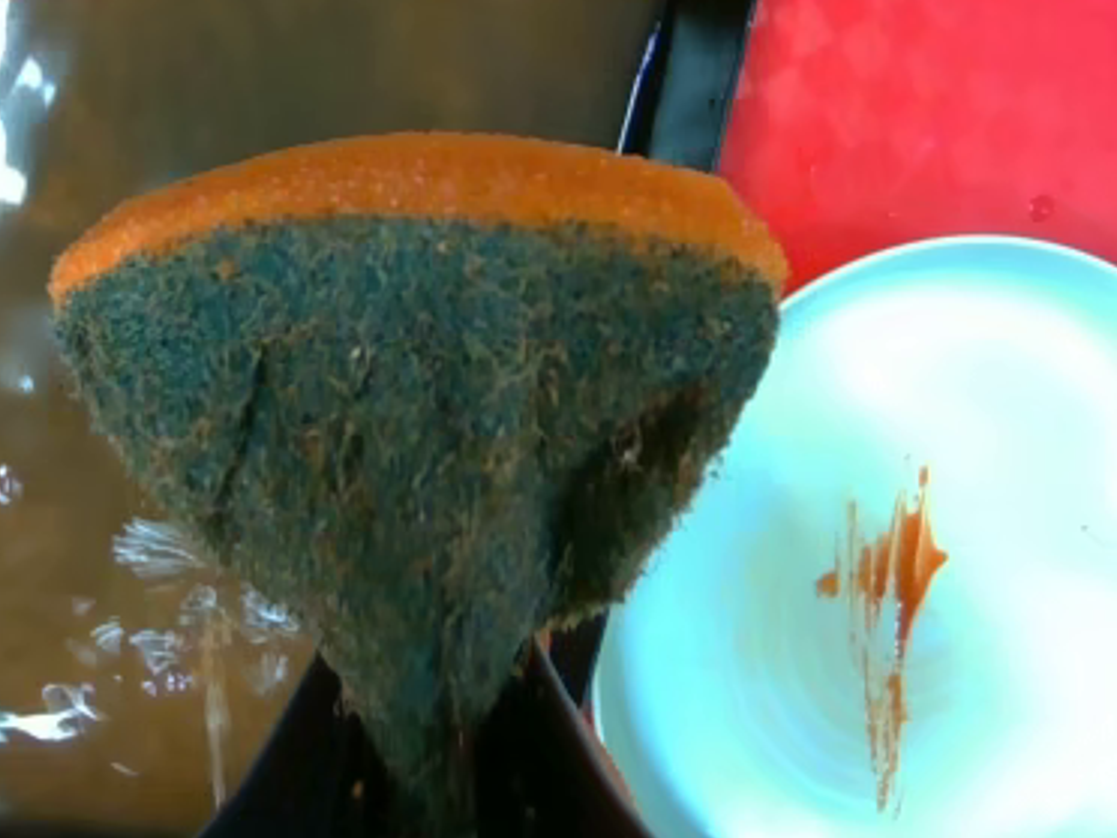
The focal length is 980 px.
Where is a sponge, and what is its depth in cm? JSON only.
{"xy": [415, 334], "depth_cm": 6.8}
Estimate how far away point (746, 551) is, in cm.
23.4
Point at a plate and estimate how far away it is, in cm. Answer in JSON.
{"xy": [989, 367], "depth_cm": 24.1}
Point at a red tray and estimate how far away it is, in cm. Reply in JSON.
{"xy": [1070, 61], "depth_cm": 24.7}
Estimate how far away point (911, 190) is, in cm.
24.0
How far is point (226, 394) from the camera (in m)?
0.070
